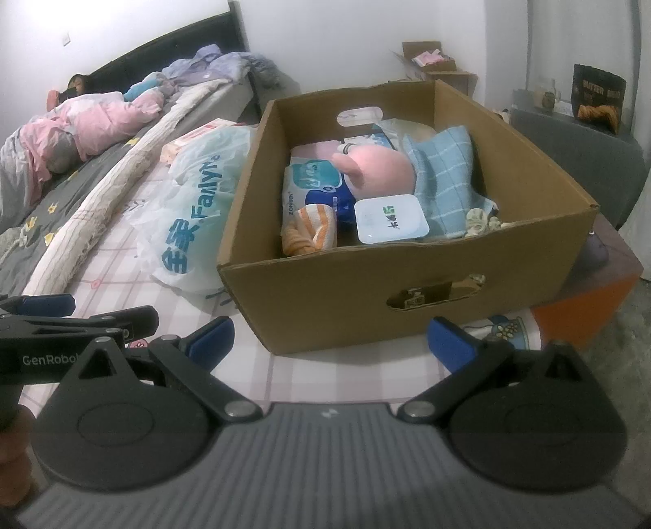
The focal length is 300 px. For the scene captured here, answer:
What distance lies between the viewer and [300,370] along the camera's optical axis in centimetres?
24.8

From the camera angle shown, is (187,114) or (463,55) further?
(463,55)

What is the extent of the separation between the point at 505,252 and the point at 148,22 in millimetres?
2418

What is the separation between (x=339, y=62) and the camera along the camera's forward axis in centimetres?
171.3

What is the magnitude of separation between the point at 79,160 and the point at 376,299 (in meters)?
1.258

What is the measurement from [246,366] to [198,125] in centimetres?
98.2

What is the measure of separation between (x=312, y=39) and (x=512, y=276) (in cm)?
197.5

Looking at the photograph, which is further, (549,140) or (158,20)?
(158,20)

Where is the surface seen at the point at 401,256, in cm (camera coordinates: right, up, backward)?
(4.4, -0.4, -18.5)

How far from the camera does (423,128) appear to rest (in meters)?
0.458

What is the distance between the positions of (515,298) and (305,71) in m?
1.985

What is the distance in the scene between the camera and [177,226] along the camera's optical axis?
0.890ft

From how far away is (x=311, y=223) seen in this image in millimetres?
297

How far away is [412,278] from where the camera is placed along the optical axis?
0.659 feet

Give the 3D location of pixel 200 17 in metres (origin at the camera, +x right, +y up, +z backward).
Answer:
(-0.861, 1.533, -1.412)

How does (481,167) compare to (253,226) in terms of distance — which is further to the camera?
(481,167)

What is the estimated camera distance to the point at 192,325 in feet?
0.967

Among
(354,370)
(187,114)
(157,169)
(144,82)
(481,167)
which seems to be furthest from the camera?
(144,82)

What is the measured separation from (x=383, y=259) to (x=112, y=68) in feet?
8.100

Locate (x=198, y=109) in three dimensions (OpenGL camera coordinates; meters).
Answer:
(-0.490, 0.521, -0.959)

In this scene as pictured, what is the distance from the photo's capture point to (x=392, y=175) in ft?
1.079

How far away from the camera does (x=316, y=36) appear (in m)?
1.588

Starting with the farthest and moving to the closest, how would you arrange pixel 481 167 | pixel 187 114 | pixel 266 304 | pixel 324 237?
pixel 187 114, pixel 481 167, pixel 324 237, pixel 266 304
